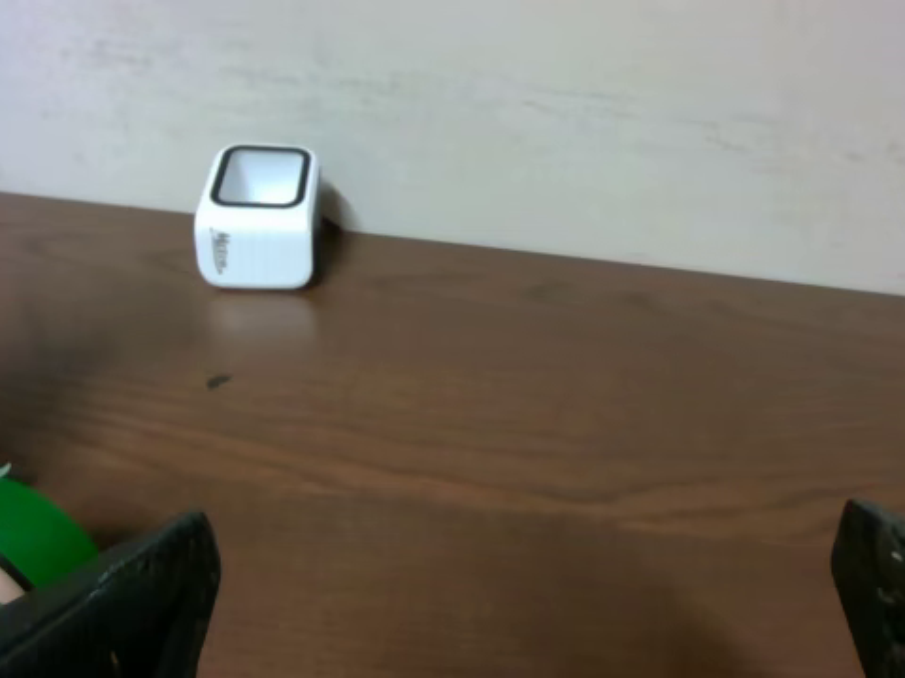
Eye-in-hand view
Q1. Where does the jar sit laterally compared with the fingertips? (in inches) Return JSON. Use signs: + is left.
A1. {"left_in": 6.8}

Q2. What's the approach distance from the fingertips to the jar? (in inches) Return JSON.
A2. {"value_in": 3.3}

